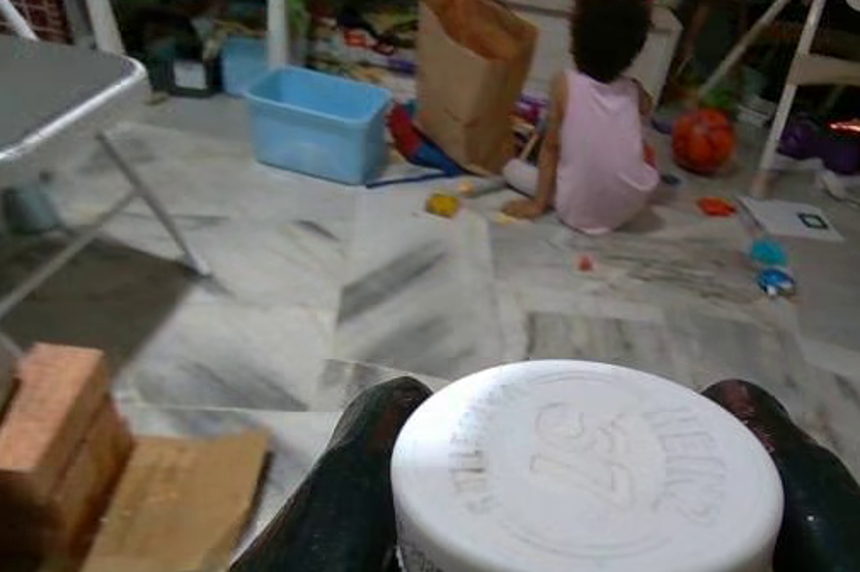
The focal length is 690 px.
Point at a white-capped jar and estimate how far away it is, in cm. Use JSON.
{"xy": [591, 511], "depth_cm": 6.1}
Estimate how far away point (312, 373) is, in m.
1.158
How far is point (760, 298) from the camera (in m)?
1.562
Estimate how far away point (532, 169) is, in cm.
166.3
